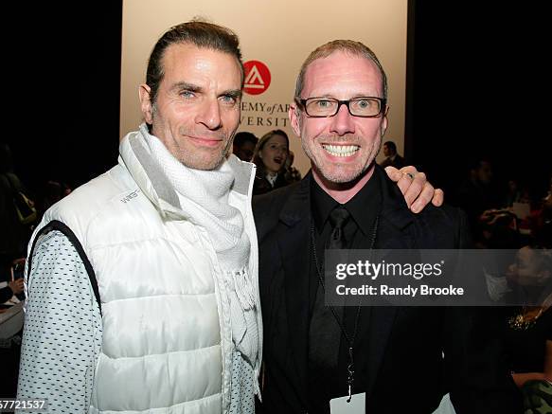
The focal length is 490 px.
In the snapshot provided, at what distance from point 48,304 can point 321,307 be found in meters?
0.85

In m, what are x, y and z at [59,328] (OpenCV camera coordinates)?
(-0.60, 0.34, 1.36)

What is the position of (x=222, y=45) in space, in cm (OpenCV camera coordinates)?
(-18, -55, 169)

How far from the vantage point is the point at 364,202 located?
1804 mm

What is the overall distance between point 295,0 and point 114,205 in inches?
206

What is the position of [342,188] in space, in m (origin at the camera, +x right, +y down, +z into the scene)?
(0.25, -0.07, 1.87)

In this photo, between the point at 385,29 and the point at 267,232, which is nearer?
the point at 267,232

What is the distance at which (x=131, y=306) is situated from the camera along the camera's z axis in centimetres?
140

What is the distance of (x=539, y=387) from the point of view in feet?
7.49

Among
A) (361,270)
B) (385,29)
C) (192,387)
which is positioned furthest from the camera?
(385,29)

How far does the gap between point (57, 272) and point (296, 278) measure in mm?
777

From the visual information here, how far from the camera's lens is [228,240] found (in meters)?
1.63

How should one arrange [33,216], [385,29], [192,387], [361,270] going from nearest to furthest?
[192,387]
[361,270]
[33,216]
[385,29]

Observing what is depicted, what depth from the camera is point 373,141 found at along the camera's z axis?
1787 millimetres

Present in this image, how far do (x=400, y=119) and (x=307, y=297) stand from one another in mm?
5206

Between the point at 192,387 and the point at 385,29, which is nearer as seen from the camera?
the point at 192,387

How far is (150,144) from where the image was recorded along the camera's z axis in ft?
5.35

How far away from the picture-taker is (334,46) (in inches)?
70.9

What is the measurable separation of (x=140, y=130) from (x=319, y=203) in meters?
0.69

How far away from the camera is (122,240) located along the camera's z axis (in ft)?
4.68

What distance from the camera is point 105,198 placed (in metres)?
1.48

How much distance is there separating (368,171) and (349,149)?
17 cm
